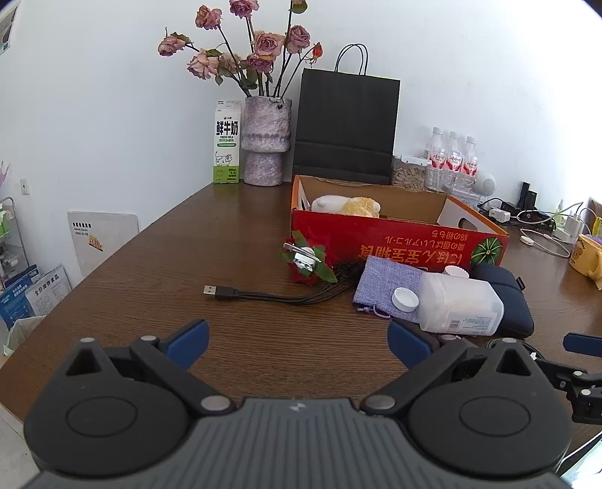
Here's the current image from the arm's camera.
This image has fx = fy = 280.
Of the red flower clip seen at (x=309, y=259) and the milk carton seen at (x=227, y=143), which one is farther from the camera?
The milk carton is the farther one.
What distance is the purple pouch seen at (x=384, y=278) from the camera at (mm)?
Close to 312 mm.
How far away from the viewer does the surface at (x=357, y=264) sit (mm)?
I'd estimate 347 mm.
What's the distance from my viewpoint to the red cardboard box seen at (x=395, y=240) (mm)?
Approximately 345 mm.
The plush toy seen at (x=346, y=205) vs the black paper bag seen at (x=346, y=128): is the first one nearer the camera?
Yes.
